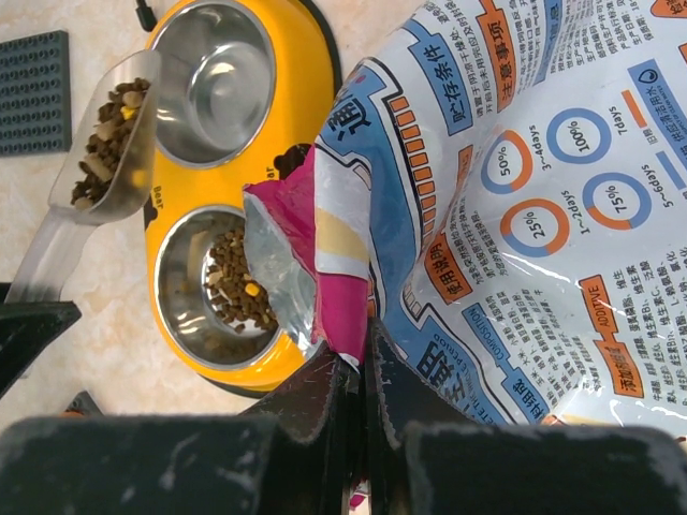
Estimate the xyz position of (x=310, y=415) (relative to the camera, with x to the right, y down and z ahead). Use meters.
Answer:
(-0.005, 0.025, 0.074)

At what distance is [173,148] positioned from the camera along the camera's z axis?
412mm

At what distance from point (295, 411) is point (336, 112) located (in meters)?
0.094

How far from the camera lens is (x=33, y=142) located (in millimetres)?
537

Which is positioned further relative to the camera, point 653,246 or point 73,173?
point 73,173

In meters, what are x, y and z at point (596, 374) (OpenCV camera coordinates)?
(0.114, 0.053, 0.200)

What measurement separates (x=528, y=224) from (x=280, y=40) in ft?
0.831

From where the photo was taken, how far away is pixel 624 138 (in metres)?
0.210

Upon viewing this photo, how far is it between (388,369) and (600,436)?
0.067m

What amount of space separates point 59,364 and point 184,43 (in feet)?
1.264

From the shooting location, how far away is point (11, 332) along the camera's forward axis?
0.920ft

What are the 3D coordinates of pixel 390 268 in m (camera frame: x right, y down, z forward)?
(0.016, 0.004, 0.152)

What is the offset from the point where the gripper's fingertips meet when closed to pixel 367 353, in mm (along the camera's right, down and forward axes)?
(0, 1, -38)

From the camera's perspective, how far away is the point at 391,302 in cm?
15.9

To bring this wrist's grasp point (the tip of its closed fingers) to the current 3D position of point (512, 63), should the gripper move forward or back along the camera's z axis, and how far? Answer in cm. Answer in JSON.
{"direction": "forward", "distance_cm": 2.4}

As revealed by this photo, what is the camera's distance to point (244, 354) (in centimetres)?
40.1

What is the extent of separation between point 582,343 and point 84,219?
0.953 ft

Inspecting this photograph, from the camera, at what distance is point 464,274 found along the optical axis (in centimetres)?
20.4

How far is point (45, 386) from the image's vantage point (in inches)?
22.07

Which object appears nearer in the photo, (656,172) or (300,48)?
(656,172)

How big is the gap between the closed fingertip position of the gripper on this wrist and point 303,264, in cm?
3.0

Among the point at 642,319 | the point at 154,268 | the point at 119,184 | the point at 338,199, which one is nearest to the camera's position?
the point at 338,199

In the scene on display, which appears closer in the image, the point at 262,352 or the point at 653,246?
the point at 653,246

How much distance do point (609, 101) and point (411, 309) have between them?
0.142 meters

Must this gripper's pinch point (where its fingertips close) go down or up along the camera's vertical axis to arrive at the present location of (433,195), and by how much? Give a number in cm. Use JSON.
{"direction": "up", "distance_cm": 4.3}

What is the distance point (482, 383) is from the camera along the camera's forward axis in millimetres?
192

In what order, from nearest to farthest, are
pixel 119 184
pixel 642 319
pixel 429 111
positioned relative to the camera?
pixel 429 111 < pixel 642 319 < pixel 119 184
